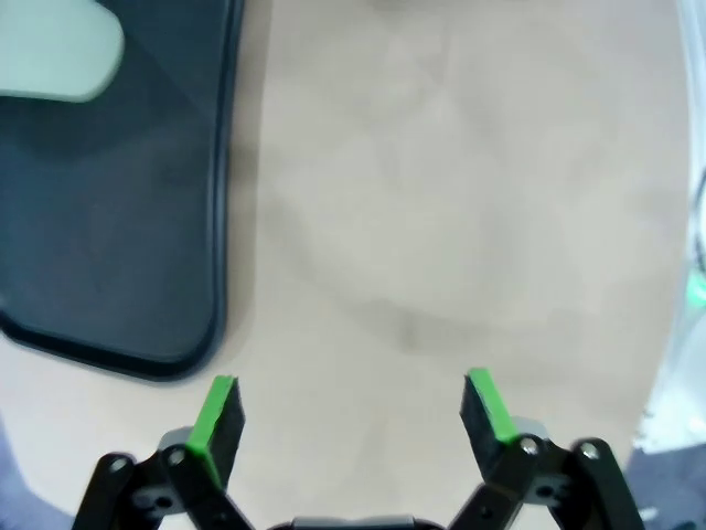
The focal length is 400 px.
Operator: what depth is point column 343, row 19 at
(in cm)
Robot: Approximately 19.7 cm.
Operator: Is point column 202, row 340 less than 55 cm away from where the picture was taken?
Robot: Yes.
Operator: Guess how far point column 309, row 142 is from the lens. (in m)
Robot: Approximately 0.213 m.
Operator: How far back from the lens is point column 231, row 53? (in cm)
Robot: Approximately 19.5 cm.
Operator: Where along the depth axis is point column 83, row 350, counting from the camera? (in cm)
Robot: Approximately 24.8 cm.
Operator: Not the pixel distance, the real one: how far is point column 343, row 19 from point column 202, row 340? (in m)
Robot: Approximately 0.211 m.
